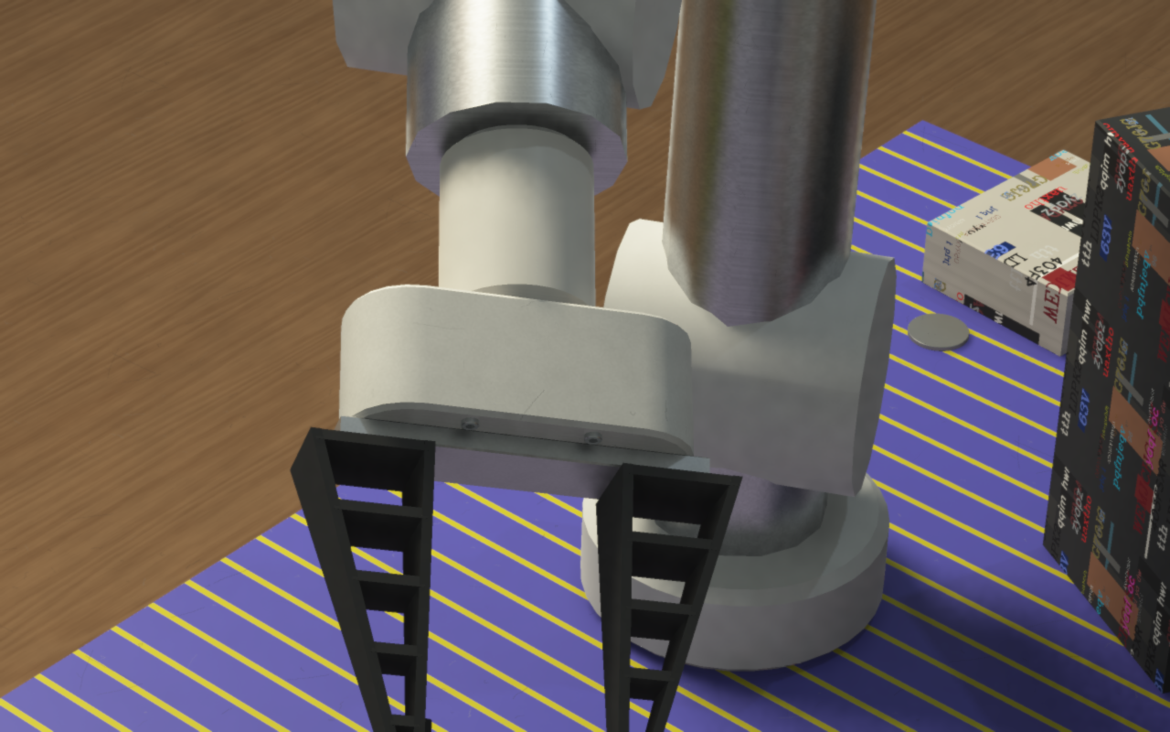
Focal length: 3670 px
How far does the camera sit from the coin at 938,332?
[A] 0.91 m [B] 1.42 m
[B]
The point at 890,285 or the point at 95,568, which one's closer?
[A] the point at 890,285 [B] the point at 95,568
[A]
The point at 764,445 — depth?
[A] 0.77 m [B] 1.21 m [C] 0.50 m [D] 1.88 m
[B]
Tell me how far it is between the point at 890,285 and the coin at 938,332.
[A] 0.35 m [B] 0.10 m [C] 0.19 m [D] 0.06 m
[C]
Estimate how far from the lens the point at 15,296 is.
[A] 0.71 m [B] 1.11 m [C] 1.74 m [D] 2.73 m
[D]
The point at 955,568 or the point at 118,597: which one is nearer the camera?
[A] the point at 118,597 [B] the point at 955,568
[B]
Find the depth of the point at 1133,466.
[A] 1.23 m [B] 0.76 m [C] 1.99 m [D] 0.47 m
[A]
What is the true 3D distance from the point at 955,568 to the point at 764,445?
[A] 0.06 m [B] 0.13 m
[B]
